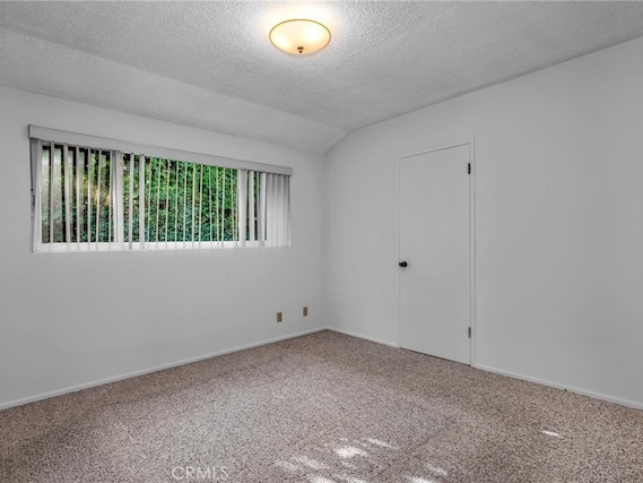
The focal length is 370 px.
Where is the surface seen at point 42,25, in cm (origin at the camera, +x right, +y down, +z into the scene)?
(-169, -131, 227)

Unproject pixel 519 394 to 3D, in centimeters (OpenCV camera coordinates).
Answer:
(146, 113, 273)

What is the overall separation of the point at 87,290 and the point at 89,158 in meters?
1.06

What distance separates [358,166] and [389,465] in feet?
10.4

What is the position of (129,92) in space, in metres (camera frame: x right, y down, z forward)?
(-1.54, -1.19, 3.00)

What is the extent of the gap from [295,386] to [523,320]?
1924 millimetres

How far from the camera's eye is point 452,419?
93.7 inches

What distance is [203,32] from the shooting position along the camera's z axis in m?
2.36

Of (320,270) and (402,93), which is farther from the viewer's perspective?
(320,270)

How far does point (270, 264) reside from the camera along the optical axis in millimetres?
4235

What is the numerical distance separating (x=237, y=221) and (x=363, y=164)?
5.13 feet

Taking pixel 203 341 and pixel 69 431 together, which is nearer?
pixel 69 431

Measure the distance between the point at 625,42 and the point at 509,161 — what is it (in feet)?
3.37

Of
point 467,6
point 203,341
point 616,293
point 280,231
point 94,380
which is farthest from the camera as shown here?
point 280,231

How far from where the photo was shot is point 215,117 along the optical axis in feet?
11.7

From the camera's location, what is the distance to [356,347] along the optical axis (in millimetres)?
3962

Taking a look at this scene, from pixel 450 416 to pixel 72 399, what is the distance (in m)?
2.68

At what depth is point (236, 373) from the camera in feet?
10.7

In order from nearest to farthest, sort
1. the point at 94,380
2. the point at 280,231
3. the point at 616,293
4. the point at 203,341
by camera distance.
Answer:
1. the point at 616,293
2. the point at 94,380
3. the point at 203,341
4. the point at 280,231

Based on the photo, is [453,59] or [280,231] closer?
[453,59]

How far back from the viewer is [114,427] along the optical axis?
2.35 m

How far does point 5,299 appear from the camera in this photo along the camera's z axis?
266 cm

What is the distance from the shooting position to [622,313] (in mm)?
2521
